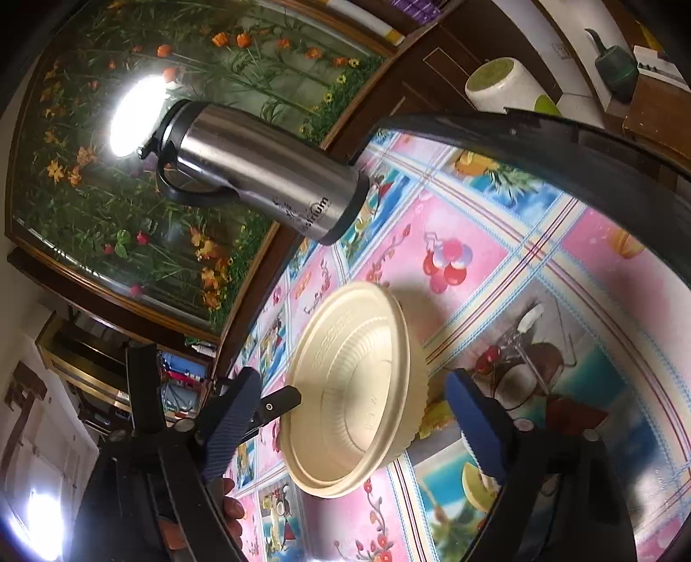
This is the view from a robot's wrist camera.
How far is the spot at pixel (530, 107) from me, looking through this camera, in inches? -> Looks like 23 in.
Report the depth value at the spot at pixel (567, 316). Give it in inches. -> The camera is 4 in from the spot at pixel (567, 316).
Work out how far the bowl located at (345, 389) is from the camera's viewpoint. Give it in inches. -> I'd estimate 9 in.
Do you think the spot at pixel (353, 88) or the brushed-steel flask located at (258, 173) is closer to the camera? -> The brushed-steel flask located at (258, 173), it seems.
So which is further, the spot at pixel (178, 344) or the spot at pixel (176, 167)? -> Probably the spot at pixel (178, 344).
